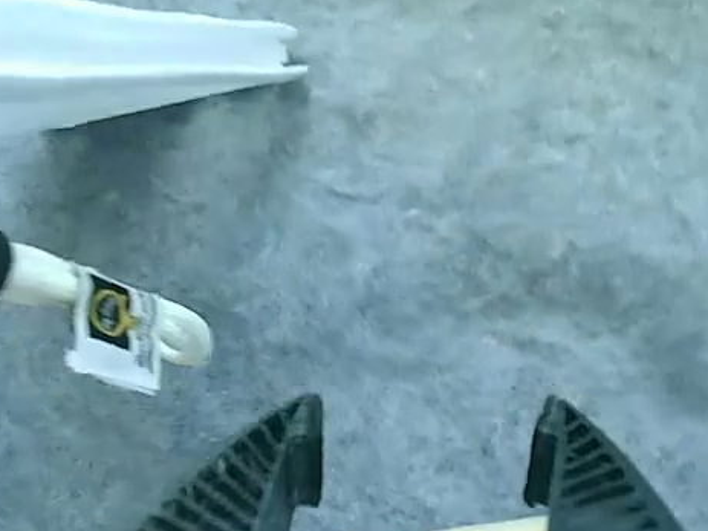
Does the spot at (5, 228) lie farther from the camera than the spot at (337, 355)? Yes or no?
yes
Let me know the depth of the spot at (216, 438). Answer in inches. Just the number.
9.6
The spot at (146, 140) to the spot at (256, 141), how far (inches)? Just the number.
2.0
From where this photo was taken, how far away is the spot at (402, 342) (inches)? Just the number.
9.3
Tell me the distance between the camera and the spot at (207, 285). Answer in inches. Just the number.
10.4
